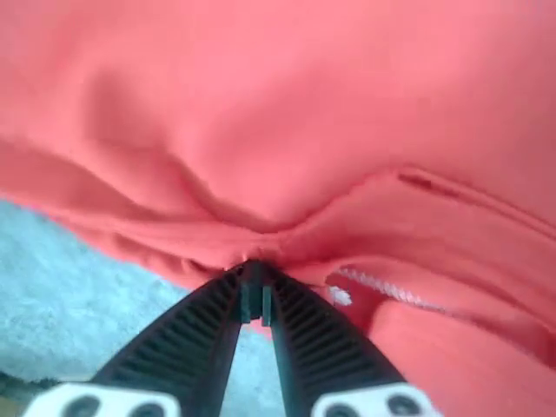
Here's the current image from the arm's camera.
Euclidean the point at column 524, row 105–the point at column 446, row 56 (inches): 0.9
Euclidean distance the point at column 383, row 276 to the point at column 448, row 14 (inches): 3.1
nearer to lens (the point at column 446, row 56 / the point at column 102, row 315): point at column 446, row 56
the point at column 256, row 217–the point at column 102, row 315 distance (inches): 3.9
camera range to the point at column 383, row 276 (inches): 5.0
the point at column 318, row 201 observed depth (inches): 4.6
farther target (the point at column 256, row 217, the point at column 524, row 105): point at column 256, row 217
